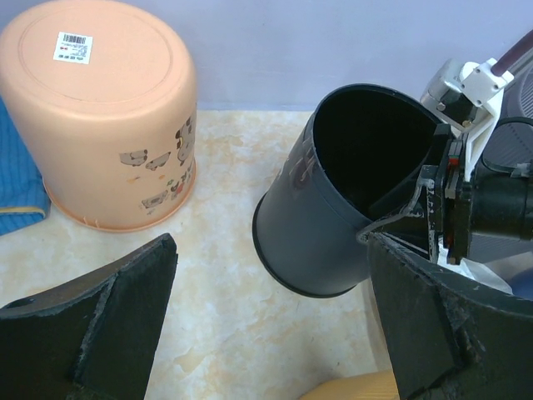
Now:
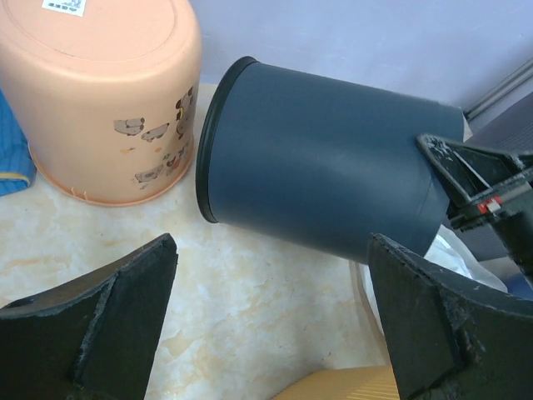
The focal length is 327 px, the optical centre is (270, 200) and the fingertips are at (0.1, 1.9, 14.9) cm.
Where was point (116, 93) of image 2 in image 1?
[120, 130]
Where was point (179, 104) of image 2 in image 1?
[178, 134]
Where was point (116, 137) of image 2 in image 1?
[122, 168]
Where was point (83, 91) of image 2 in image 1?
[91, 130]
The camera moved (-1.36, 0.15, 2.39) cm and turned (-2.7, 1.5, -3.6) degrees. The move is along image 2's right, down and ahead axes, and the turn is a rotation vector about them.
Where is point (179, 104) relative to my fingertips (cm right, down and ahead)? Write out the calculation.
Same point in image 1: (178, 134)
Lens distortion: small
With the camera's turn undone = (178, 134) rotated by (2.7, -1.5, 3.6) degrees = (173, 111)
Shift in y = 111 - 104 = 7 px, too small to triangulate
Depth ≈ 36.0 cm
Right of the camera = (x - centre x) * depth / focal length = (179 - 270) * 36.0 / 327 = -10.0 cm
Down from the camera = (y - centre y) * depth / focal length = (104 - 200) * 36.0 / 327 = -10.6 cm
Offset = (right, down, depth) - fingertips = (-10.0, -10.6, 36.0) - (0.1, 1.9, 14.9) = (-10.1, -12.5, 21.1) cm
Would closing now pinch that exact spot? no
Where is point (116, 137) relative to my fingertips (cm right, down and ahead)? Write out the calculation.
Same point in image 1: (122, 168)
Lens distortion: small
With the camera's turn undone = (122, 168) rotated by (2.7, -1.5, 3.6) degrees = (113, 142)
Shift in y = 142 - 137 = 5 px, too small to triangulate
Depth ≈ 34.2 cm
Right of the camera ≈ -16.4 cm
Down from the camera ≈ -6.7 cm
Offset = (right, down, depth) - fingertips = (-16.4, -6.7, 34.2) - (0.1, 1.9, 14.9) = (-16.5, -8.6, 19.3) cm
Would closing now pinch that exact spot? no
